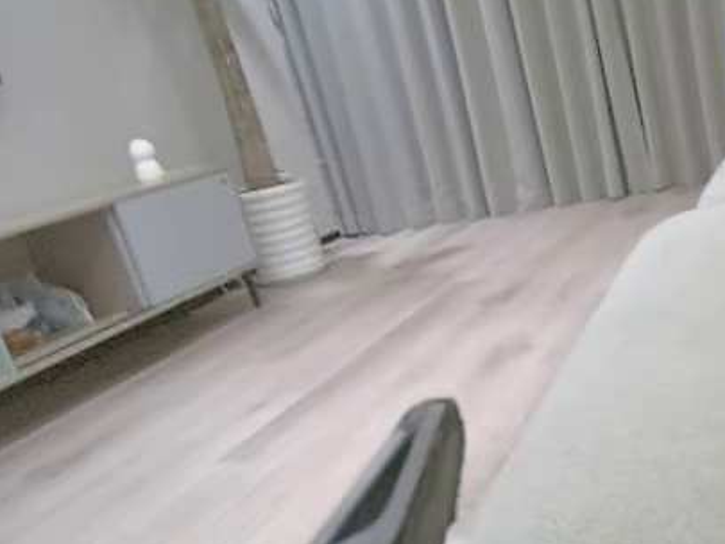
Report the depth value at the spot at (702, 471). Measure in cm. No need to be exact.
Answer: It's about 56 cm away.
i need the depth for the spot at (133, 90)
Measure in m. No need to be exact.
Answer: The spot at (133, 90) sits about 3.42 m away.
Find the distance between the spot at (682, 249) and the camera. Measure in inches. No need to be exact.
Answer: Roughly 45 in.
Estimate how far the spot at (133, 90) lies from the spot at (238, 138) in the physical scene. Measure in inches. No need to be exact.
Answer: That's roughly 15 in.
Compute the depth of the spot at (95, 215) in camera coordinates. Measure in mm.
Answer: I'd estimate 2834 mm.
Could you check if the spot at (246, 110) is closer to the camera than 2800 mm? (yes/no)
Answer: no
